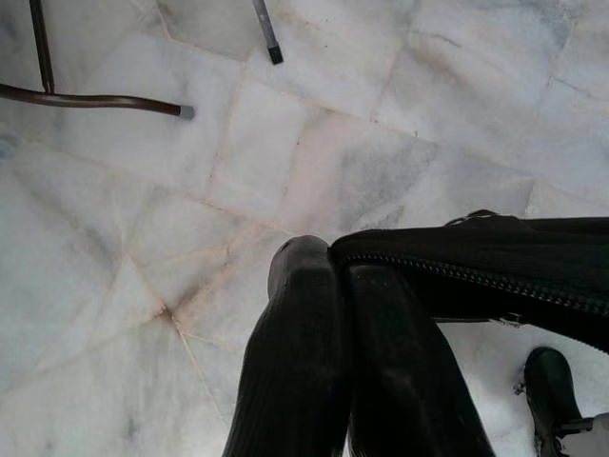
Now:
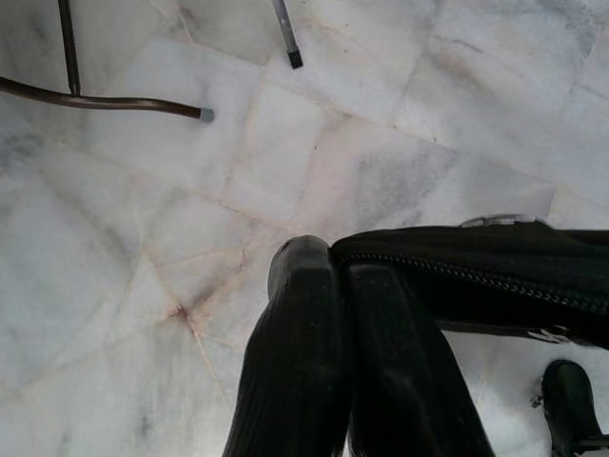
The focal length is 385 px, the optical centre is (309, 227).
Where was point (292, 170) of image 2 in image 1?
[275, 167]
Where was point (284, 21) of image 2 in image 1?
[263, 16]
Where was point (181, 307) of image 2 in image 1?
[165, 308]
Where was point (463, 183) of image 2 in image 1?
[445, 176]
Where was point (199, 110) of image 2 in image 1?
[179, 108]
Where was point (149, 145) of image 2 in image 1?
[129, 143]
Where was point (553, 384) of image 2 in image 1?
[535, 371]
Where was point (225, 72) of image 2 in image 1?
[205, 69]
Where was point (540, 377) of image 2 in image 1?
[523, 365]
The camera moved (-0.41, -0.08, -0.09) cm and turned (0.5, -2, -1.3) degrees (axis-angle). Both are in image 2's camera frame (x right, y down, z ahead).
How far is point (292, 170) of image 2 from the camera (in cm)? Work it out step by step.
Match in image 1: (275, 167)
Lens distortion: small
Without the rotation = (275, 167) rotated by (-0.5, 2, 1.3) degrees = (290, 170)
Shift in x = 290 - 292 = -2 px, too small to triangulate
Estimated depth ≈ 72.3 cm
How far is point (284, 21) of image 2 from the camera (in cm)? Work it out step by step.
Match in image 1: (263, 16)
Lens distortion: small
Without the rotation = (263, 16) rotated by (-0.5, 2, 1.3) degrees = (281, 20)
Shift in x = 281 - 284 = -3 px, too small to triangulate
Estimated depth ≈ 69.1 cm
